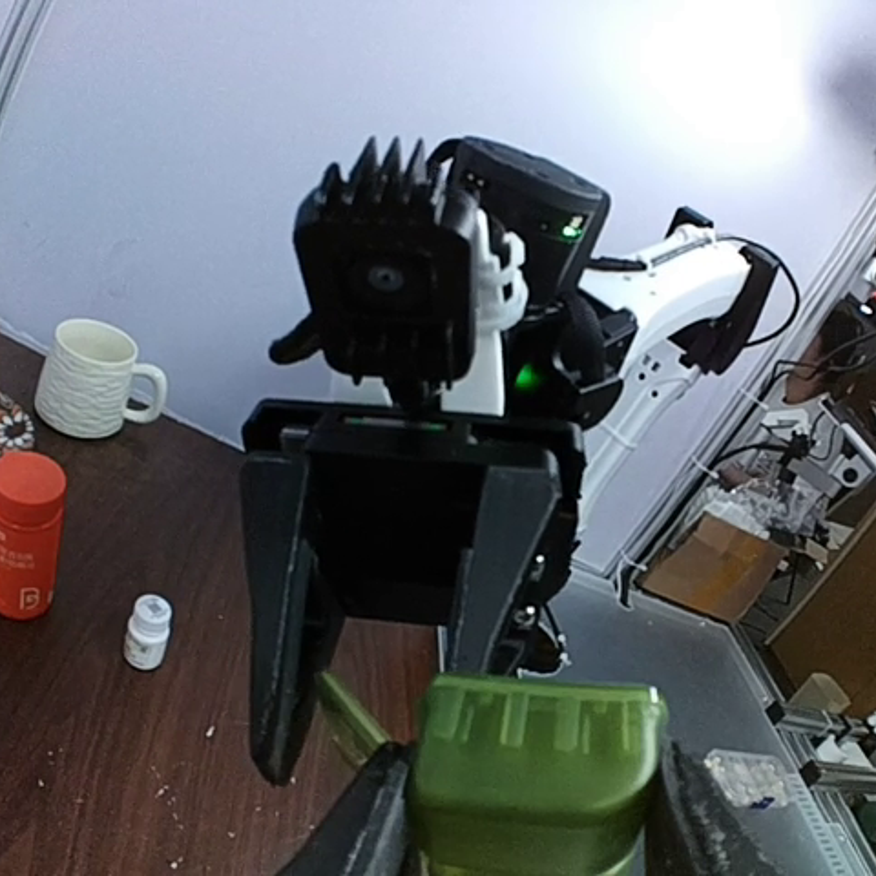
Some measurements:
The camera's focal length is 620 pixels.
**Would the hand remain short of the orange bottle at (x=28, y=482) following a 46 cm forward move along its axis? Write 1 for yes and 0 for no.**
0

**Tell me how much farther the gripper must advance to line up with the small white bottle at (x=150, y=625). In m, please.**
0.20

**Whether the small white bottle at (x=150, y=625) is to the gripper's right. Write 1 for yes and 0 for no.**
0

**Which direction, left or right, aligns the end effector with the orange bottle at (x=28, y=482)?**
left

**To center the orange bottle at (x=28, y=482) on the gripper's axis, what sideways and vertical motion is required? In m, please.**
0.30 left, 0.05 down

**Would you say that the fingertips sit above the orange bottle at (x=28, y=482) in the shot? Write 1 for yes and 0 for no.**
0

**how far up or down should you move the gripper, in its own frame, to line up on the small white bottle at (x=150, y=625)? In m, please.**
0.15 down

